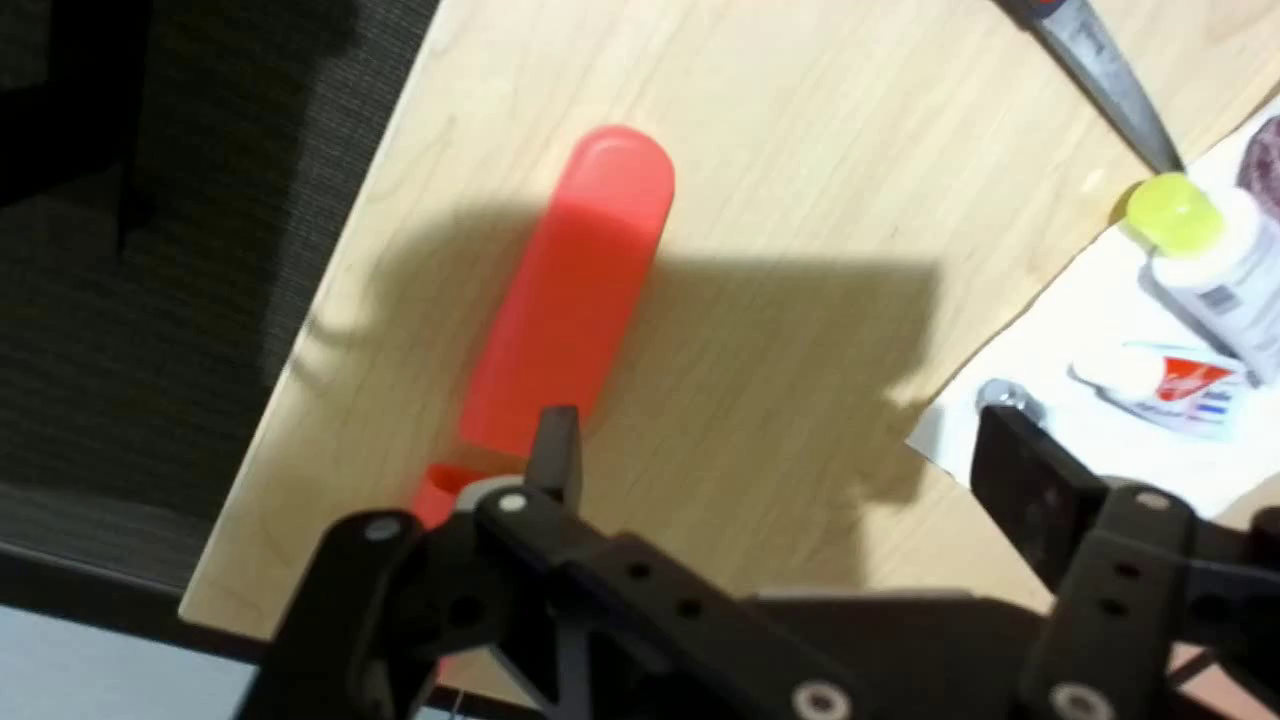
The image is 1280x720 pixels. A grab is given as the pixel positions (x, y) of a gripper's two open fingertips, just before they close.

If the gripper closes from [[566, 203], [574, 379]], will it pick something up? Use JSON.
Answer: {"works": false, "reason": "finger_hits_object"}

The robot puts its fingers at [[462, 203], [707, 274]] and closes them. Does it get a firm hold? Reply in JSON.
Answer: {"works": true}

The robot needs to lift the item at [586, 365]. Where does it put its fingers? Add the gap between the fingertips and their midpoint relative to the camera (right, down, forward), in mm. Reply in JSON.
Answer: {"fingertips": [[481, 262], [653, 328]], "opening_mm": 64, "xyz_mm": [-26, -22, 253]}

